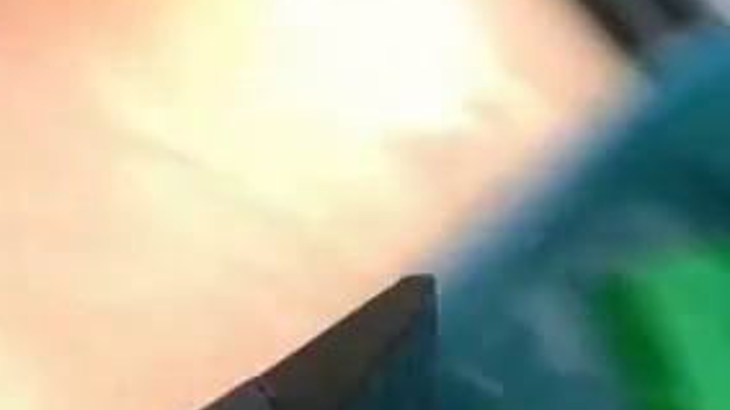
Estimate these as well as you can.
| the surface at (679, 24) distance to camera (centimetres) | 19.7 |
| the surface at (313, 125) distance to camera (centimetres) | 21.1 |
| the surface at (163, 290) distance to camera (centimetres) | 20.5 |
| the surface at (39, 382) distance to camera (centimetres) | 20.2 |
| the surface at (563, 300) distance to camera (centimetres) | 18.6 |
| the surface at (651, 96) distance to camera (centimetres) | 13.1 |
